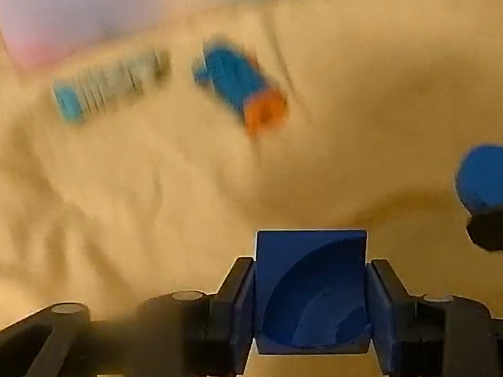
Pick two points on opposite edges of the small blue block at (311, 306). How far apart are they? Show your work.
Real span ≈ 3.0 cm
Edge pixels: (311, 231), (312, 353)
Span in pixels = √((312 - 311)² + (353 - 231)²) = 122 px
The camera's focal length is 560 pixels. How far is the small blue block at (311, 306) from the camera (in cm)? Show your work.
Distance from the camera = focal length × real span / span in pixels = 560 × 3.0 / 122 = 13.8 cm
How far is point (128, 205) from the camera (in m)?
0.246
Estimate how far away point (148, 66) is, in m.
0.302
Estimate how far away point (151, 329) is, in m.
0.088
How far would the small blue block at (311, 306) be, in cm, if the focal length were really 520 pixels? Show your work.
Distance from the camera = focal length × real span / span in pixels = 520 × 3.0 / 122 = 12.8 cm
